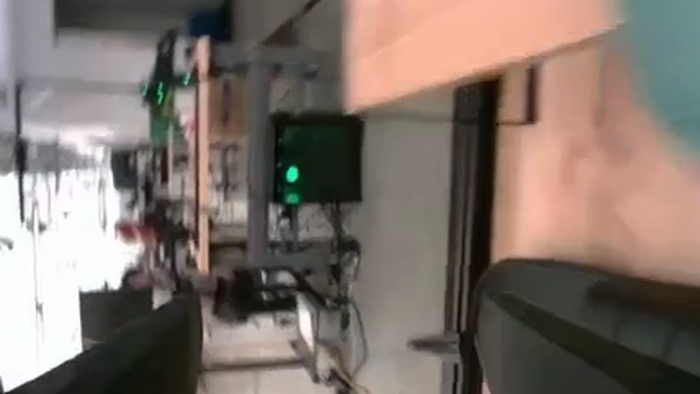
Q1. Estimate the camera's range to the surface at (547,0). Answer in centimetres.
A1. The depth is 17.9 centimetres.

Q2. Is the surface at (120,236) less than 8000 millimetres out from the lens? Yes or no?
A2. yes

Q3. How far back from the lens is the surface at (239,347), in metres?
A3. 3.640 metres or so.

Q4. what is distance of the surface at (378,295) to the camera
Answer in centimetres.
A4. 272.9 centimetres.

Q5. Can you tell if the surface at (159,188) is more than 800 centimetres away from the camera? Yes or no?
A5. no

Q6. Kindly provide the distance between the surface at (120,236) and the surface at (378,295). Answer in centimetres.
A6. About 187.8 centimetres apart.

